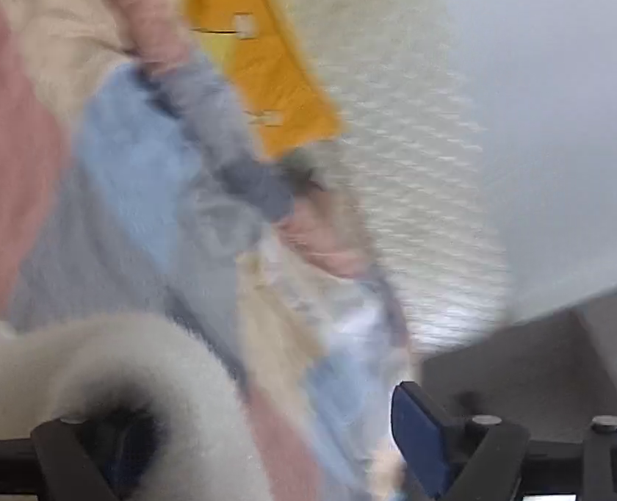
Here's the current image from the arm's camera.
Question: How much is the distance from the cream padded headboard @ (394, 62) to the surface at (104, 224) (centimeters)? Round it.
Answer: 90 cm.

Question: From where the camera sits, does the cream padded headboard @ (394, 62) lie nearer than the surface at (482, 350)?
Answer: Yes.

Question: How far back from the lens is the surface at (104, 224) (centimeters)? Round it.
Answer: 45 cm.

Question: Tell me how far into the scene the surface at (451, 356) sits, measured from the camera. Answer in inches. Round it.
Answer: 74 in.

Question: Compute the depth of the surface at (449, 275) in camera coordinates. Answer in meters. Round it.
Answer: 1.59 m.

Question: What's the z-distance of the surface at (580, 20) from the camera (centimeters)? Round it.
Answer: 128 cm.

